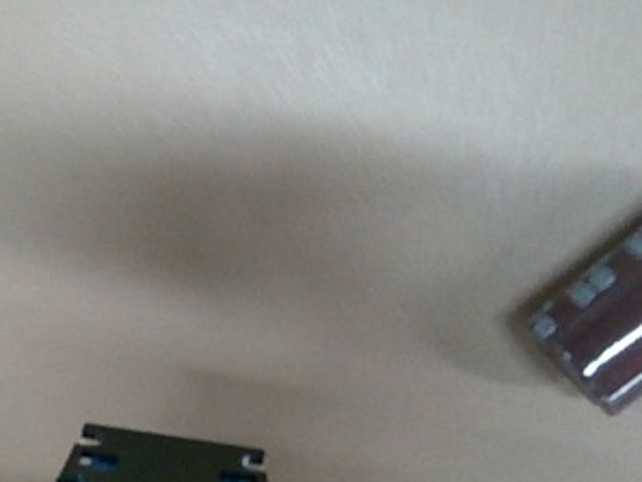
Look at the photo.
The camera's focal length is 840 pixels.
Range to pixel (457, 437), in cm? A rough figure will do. approximately 22 centimeters
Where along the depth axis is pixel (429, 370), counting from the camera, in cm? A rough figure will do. approximately 22 centimeters
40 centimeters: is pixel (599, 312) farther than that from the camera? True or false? false
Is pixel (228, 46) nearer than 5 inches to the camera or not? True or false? false
